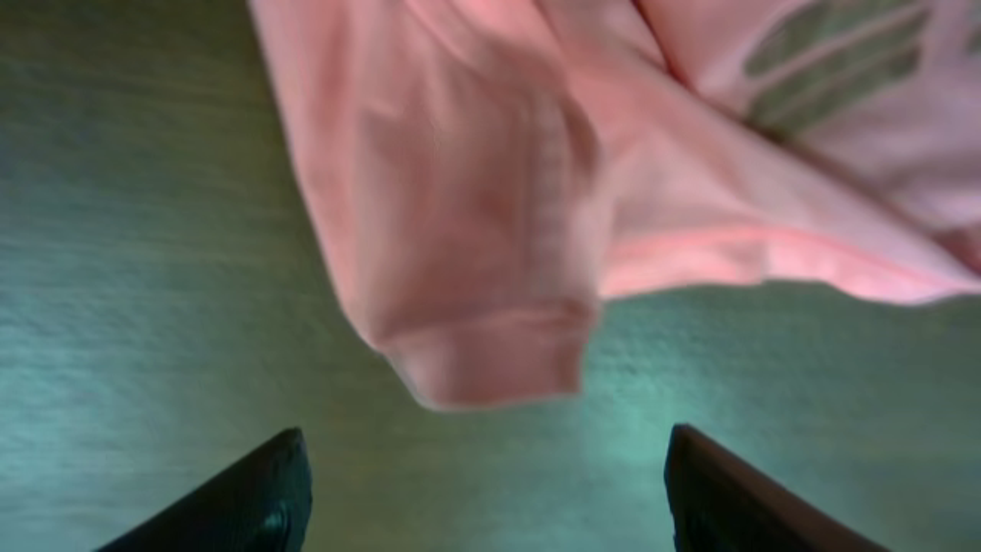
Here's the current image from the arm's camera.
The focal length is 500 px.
How much left-right adjustment before the fingers are lined up with the FRAM shirt near [567, 154], in inches?
=> Right by 0.8 inches
Given the gripper's current pointing direction, how far ahead of the fingertips is the FRAM shirt near [567, 154], in inches?
=> 2.5 inches
Is moving up or moving down in the wrist cam view what aims the gripper at the FRAM shirt near [567, 154]?
=> Up
